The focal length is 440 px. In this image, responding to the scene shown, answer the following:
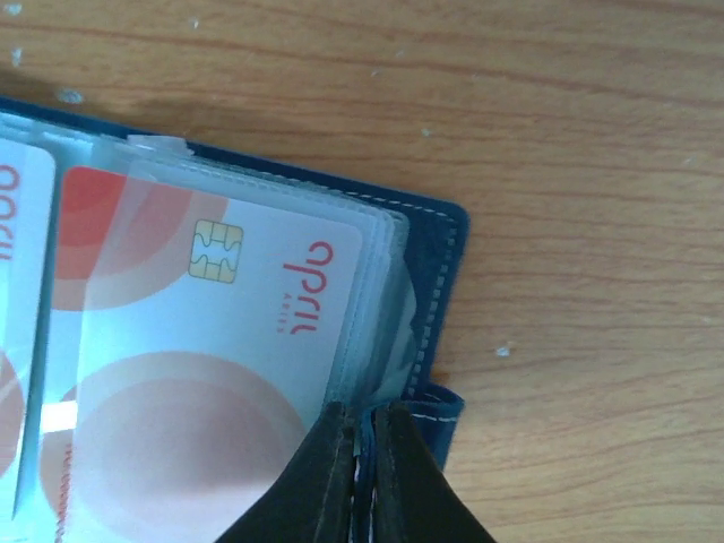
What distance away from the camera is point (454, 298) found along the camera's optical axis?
10.2 centimetres

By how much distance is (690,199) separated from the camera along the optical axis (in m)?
0.099

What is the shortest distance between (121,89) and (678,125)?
11.9 cm

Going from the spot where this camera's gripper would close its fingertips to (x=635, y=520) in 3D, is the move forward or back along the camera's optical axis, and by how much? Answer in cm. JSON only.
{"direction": "forward", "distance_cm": 2.0}

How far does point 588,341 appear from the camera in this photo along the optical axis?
105 mm

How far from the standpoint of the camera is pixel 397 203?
96mm

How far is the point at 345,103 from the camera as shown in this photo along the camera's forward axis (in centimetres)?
9.3

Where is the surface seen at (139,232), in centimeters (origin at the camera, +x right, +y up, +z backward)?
(-4.2, 0.7, -8.2)

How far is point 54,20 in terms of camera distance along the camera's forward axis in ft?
0.290

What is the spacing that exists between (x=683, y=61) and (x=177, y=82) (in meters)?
0.107

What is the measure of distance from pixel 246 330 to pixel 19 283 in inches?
1.74

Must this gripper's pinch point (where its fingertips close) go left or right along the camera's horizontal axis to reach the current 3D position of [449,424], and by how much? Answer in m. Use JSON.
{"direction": "right", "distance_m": 0.019}

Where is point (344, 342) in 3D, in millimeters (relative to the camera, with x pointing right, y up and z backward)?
(-4, -15, -93)

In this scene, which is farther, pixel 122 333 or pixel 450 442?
pixel 450 442

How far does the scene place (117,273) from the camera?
0.084 m

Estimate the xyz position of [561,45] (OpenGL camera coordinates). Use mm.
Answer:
(42, 47, -92)

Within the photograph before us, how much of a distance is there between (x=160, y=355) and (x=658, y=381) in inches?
4.53

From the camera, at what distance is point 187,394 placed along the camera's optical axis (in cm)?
8.9

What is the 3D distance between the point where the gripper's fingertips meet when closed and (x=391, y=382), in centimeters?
1.0

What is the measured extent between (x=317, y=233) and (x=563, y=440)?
0.081m

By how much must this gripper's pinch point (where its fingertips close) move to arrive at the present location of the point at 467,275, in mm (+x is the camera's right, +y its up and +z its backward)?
(23, 31, -5)

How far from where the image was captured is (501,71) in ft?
0.303
